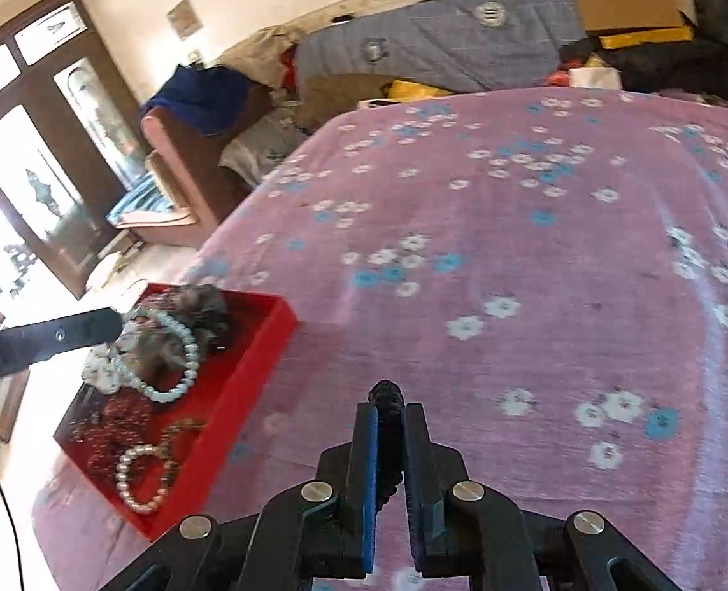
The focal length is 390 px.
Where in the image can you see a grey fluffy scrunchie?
[199, 313]

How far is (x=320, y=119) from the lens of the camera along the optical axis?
1.681 metres

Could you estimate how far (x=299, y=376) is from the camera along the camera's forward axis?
1.030 feet

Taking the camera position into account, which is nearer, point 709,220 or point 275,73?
point 709,220

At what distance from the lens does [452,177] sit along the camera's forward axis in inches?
17.24

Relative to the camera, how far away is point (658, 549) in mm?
132

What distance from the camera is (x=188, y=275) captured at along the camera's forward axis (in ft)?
1.633

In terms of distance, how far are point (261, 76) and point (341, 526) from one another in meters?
2.151

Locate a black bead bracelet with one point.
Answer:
(387, 402)

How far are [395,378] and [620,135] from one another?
413 mm

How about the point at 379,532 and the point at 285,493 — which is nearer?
the point at 285,493

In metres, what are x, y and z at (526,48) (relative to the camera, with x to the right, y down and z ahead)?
(0.596, -0.944, 1.171)

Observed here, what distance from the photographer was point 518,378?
0.800 feet

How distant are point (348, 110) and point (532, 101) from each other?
1255 millimetres

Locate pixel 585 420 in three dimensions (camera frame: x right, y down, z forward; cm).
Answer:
(13.6, 7.6, 20.5)

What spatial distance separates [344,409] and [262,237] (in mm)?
298

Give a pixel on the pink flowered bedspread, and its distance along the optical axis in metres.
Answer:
(518, 230), 0.340 metres

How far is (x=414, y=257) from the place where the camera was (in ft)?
1.195

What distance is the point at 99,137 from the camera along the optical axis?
2.780 m

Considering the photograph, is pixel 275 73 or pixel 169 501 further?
pixel 275 73

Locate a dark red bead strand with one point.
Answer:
(116, 427)
